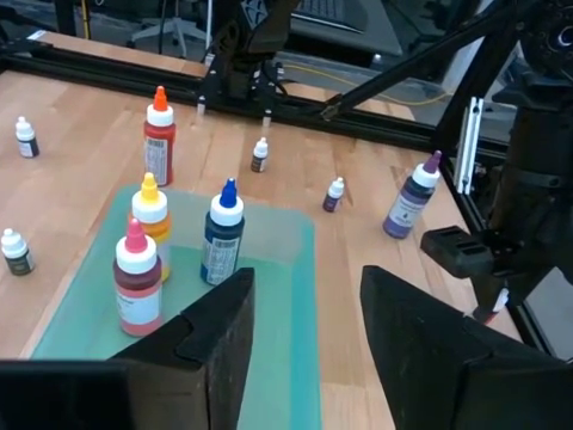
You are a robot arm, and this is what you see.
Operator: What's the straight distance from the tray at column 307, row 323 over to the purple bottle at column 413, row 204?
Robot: about 197 mm
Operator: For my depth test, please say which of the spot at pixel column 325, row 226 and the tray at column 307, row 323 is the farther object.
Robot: the spot at pixel column 325, row 226
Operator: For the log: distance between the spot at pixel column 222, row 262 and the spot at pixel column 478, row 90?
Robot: about 504 mm
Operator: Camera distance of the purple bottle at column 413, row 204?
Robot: about 460 mm
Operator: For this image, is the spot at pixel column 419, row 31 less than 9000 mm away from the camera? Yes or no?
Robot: yes
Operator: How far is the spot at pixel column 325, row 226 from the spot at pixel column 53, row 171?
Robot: about 332 mm
